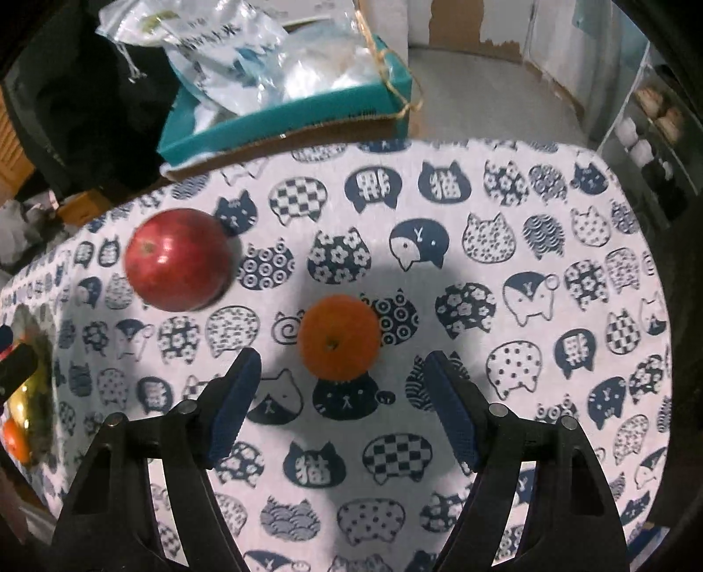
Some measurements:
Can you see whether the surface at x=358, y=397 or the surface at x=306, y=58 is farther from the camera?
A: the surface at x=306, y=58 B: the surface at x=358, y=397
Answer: A
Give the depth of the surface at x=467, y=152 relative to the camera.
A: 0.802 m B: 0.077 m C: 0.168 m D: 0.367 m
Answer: C
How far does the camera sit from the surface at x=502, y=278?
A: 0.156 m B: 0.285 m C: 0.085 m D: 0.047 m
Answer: A
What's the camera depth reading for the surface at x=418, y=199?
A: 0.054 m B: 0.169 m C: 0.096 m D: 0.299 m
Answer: B
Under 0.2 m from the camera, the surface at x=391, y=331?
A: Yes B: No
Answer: A
